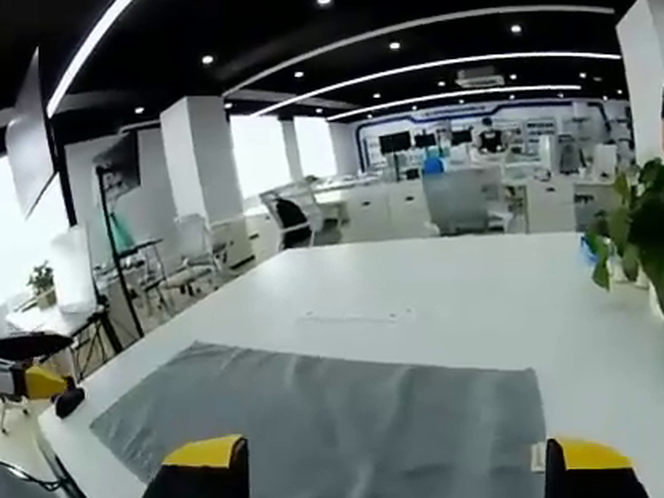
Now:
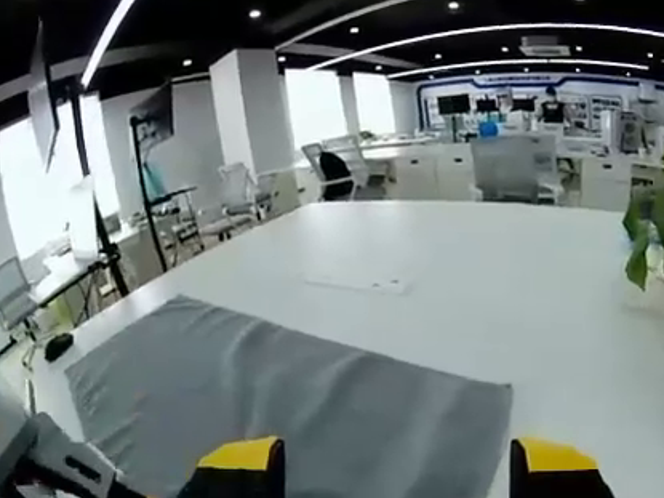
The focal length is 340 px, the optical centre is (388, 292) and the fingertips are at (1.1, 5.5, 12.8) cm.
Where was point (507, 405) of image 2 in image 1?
[534, 382]
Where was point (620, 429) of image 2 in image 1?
[614, 384]
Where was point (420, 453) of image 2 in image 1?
[487, 424]
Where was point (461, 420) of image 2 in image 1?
[507, 398]
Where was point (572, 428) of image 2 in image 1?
[582, 388]
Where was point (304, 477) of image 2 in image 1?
[410, 461]
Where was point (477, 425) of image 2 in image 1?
[519, 398]
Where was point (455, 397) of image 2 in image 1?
[496, 384]
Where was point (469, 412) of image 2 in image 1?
[510, 392]
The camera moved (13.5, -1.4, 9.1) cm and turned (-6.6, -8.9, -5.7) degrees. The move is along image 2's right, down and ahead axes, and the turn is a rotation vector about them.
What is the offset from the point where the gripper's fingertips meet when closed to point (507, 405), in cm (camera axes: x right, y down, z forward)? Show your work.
Match in image 1: (534, 382)
Lens distortion: too large to triangulate
Depth by eye ~ 30.9 cm
Right of the camera ~ 11.8 cm
Down from the camera ~ 11.1 cm
Offset = (right, down, depth) - fingertips = (11.8, 11.1, 30.9) - (1.1, 5.5, 12.8) = (10.7, 5.6, 18.1) cm
Would the fingertips close on that exact spot? no
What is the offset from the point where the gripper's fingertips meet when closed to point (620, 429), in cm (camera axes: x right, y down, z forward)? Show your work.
Match in image 1: (614, 384)
Lens distortion: too large to triangulate
Depth by eye ~ 24.7 cm
Right of the camera ~ 21.9 cm
Down from the camera ~ 13.0 cm
Offset = (right, down, depth) - fingertips = (21.9, 13.0, 24.7) - (1.1, 5.5, 12.8) = (20.8, 7.5, 11.9) cm
Would the fingertips close on that exact spot? no
